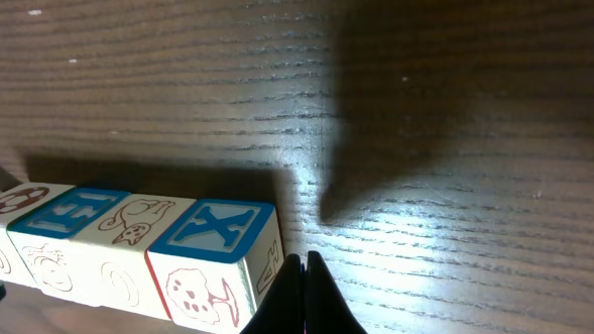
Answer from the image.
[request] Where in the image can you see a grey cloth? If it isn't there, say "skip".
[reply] skip
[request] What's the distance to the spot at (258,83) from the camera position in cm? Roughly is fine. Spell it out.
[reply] nine centimetres
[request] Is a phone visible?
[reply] no
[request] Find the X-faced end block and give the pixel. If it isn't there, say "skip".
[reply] (215,244)
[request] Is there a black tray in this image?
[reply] no
